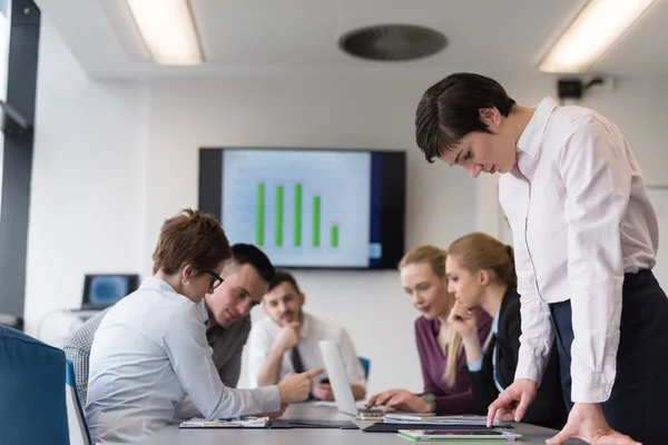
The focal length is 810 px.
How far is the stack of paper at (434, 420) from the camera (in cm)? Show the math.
Opposite edges: (382, 419), (486, 420)
Physical size ~ 27.9 cm
Apparent size = sqrt((486 - 382)**2 + (420 - 419)**2) = 104 px
Distance = focal length * physical size / apparent size = 810 * 27.9 / 104 = 217.3 cm
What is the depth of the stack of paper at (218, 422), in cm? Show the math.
Opposite edges: (180, 422), (269, 422)
Physical size ~ 23.9 cm
Apparent size = 269 - 180 = 89 px
Distance = focal length * physical size / apparent size = 810 * 23.9 / 89 = 217.5 cm
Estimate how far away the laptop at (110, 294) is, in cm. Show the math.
Opposite edges: (83, 286), (138, 286)
Physical size ~ 34.3 cm
Apparent size = 138 - 83 = 55 px
Distance = focal length * physical size / apparent size = 810 * 34.3 / 55 = 505.1 cm
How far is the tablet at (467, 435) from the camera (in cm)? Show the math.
Opposite edges: (397, 434), (521, 435)
Physical size ~ 27.1 cm
Apparent size = sqrt((521 - 397)**2 + (435 - 434)**2) = 124 px
Distance = focal length * physical size / apparent size = 810 * 27.1 / 124 = 177.0 cm
